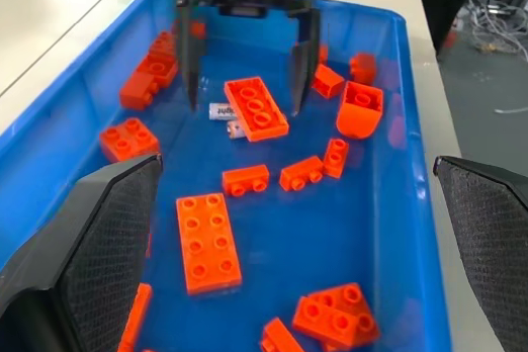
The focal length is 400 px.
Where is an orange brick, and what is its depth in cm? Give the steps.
Pixel: (212, 267)
Opposite edges: (182, 246), (232, 240)
Span in the image = sqrt((232 - 182)**2 + (246 - 240)**2) = 50 px
Actual span ~ 2.9 cm
Distance from the camera = focal length * actual span / span in the image = 400 * 2.9 / 50 = 23.2 cm
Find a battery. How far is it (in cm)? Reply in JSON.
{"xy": [221, 111], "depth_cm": 30.8}
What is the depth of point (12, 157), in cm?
20.9
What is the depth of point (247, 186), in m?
0.267
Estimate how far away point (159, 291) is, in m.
0.217
